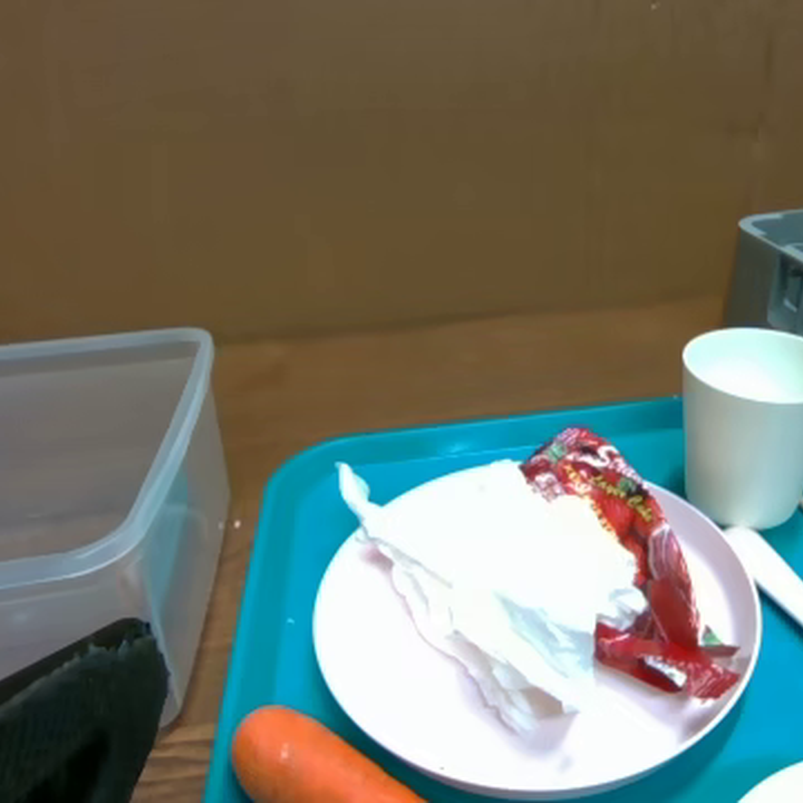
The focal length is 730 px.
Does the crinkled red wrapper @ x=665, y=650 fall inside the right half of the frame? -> yes
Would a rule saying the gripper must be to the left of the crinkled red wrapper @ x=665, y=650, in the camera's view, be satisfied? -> yes
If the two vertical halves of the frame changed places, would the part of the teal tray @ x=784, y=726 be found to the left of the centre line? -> yes
